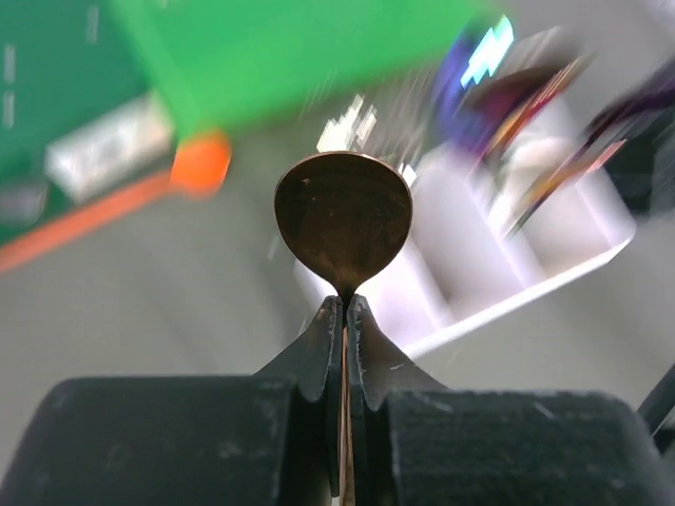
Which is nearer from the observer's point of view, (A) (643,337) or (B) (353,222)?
(B) (353,222)

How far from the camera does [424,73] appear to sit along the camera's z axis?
37.1 cm

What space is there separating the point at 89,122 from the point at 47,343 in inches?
5.83

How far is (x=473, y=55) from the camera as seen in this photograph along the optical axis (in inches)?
7.73

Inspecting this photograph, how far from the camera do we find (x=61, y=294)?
0.914ft

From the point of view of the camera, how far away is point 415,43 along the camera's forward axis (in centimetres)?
27.0

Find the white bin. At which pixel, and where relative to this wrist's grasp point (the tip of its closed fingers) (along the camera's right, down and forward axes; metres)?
(454, 211), offset (0.072, -0.047, 0.122)

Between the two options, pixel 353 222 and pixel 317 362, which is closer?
pixel 317 362

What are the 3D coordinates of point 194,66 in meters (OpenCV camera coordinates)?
(-0.083, -0.104, 0.228)

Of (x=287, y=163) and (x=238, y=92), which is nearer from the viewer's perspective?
(x=238, y=92)

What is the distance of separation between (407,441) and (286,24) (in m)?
0.282

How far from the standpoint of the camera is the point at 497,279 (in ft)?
0.888

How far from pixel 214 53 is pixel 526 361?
323 mm

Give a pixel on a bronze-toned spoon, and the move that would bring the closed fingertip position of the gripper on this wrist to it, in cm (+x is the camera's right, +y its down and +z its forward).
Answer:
(343, 216), offset (-0.1, -3.0, -2.6)

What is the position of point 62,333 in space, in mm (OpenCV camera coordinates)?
(-189, 54, 274)

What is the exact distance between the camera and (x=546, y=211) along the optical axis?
0.266 metres

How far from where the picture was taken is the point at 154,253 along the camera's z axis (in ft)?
0.972

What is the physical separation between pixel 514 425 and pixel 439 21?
311 mm

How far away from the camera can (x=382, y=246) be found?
12.6cm
